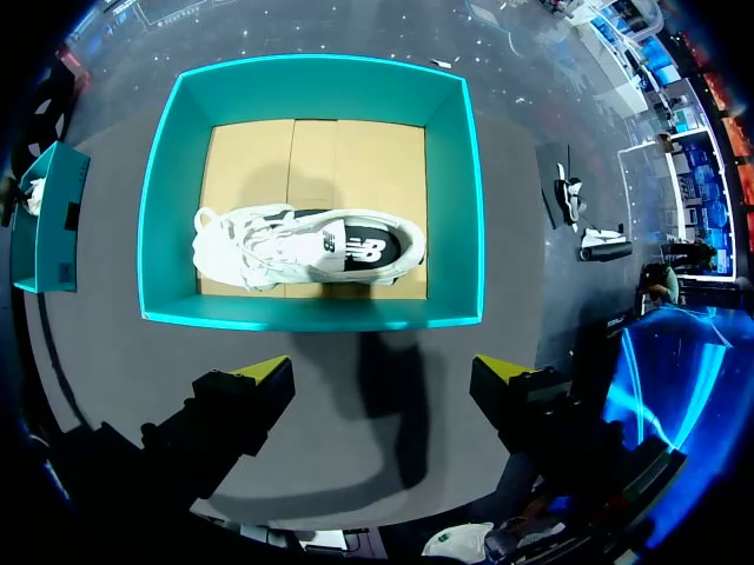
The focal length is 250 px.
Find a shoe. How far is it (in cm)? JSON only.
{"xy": [257, 247], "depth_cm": 24.6}
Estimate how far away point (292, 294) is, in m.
0.333
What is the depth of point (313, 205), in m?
0.338
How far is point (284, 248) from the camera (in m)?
0.244
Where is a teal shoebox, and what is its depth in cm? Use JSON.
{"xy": [284, 87], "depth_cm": 24.2}
